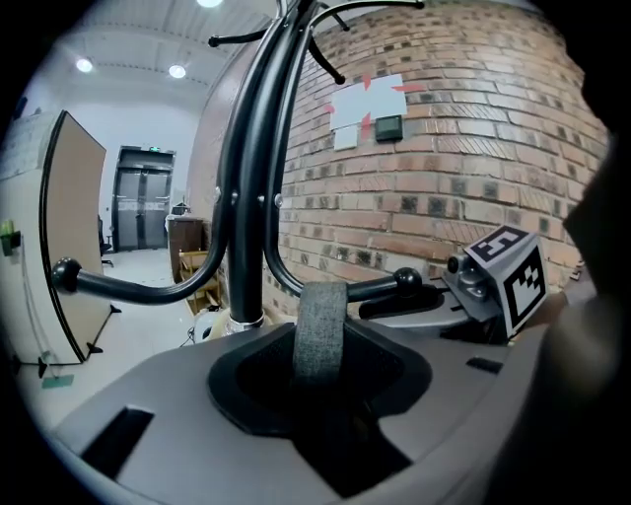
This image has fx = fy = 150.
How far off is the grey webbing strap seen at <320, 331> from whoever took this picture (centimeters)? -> The distance between the lens and the grey webbing strap seen at <320, 331> is 8.5 centimeters.
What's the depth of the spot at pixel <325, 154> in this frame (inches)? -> Measured from the camera, the spot at pixel <325, 154> is 20.1 inches away.
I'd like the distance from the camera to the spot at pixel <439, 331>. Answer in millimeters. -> The estimated depth of the spot at pixel <439, 331> from the camera is 94 millimeters.
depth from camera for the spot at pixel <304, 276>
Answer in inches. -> The camera sees the spot at pixel <304, 276> at a depth of 24.7 inches.
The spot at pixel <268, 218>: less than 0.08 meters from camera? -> no
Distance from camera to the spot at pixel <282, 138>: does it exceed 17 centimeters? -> no
